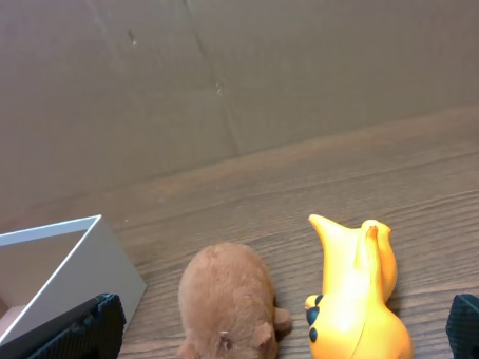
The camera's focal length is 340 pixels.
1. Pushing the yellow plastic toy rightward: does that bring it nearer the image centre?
no
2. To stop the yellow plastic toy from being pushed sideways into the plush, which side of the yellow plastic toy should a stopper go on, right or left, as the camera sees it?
left
